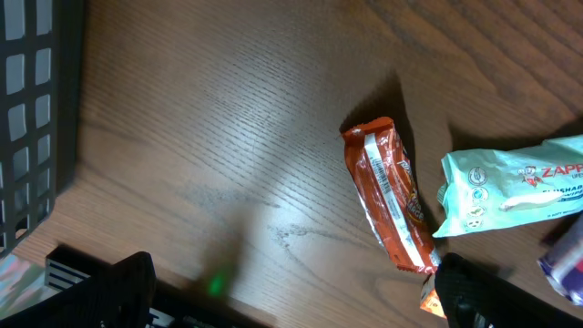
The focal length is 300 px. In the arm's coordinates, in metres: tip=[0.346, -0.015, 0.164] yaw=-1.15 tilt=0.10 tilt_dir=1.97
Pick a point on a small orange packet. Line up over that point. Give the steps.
Small orange packet: pixel (375, 154)
Spot straight below the gripper: (314, 114)
Gap right in the image ~ 0.051 m
Gap up in the image ~ -0.022 m
Image right, in the arm's axes = (cos(yaw), sin(yaw)) = (cos(-1.15), sin(-1.15)) = (0.408, -0.913)
Image up, in the arm's axes = (-sin(yaw), cos(yaw)) = (0.913, 0.408)
Move = gap right * image right + gap up * image up = 0.051 * (0.408, -0.913) + (-0.022) * (0.913, 0.408) = (0.001, -0.056) m
Target = tip + move = (0.346, -0.015) + (0.001, -0.056) = (0.347, -0.071) m
Distance to move = sqrt(0.001**2 + (-0.056)**2) = 0.056 m
Lined up before moving (within 0.02 m)? 0.056 >= 0.02, so no
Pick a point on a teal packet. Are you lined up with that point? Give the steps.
Teal packet: pixel (513, 188)
Spot straight below the gripper: (314, 114)
Gap right in the image ~ 0.148 m
Gap up in the image ~ -0.036 m
Image right, in the arm's axes = (cos(yaw), sin(yaw)) = (cos(-1.15), sin(-1.15)) = (0.408, -0.913)
Image up, in the arm's axes = (-sin(yaw), cos(yaw)) = (0.913, 0.408)
Move = gap right * image right + gap up * image up = 0.148 * (0.408, -0.913) + (-0.036) * (0.913, 0.408) = (0.028, -0.150) m
Target = tip + move = (0.346, -0.015) + (0.028, -0.150) = (0.374, -0.165) m
Distance to move = sqrt(0.028**2 + (-0.150)**2) = 0.153 m
Lined up (within 0.02 m)? 0.153 >= 0.02, so no
